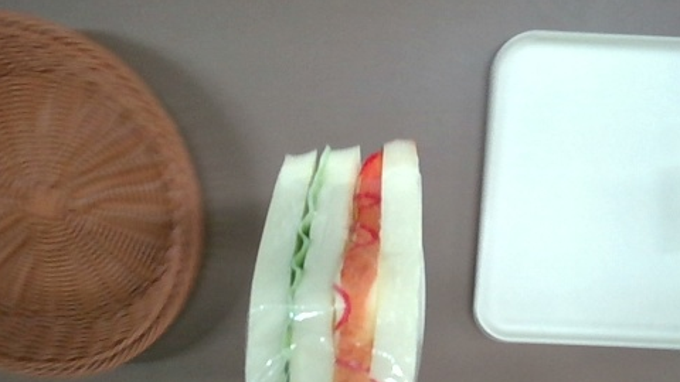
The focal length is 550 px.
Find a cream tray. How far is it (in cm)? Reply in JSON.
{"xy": [607, 210], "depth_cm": 48.8}
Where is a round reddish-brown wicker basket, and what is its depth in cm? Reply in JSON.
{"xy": [47, 197], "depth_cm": 47.7}
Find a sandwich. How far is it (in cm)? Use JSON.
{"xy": [339, 337], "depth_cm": 13.8}
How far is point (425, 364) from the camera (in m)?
0.53
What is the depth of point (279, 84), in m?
0.47
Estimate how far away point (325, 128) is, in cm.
47.7
